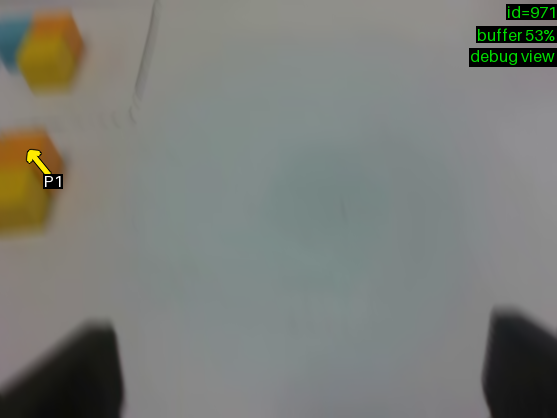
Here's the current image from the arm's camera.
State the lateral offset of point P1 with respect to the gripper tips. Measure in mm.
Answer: left: 213 millimetres
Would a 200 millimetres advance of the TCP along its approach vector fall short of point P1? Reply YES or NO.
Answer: YES
